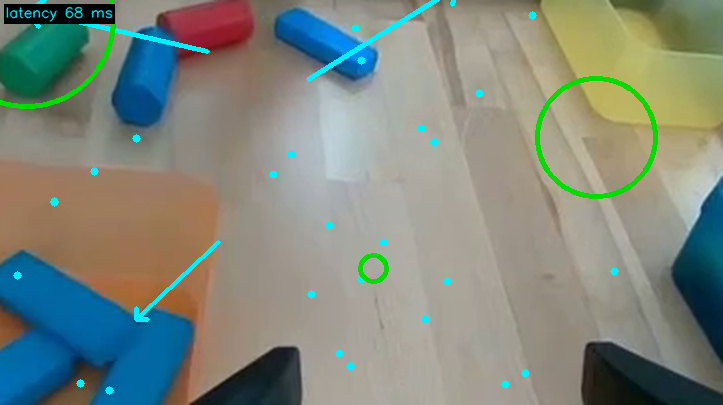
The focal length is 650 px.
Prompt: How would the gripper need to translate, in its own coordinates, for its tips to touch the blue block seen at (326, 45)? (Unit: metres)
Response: 0.041 meters left / 0.044 meters up / 0.384 meters forward.

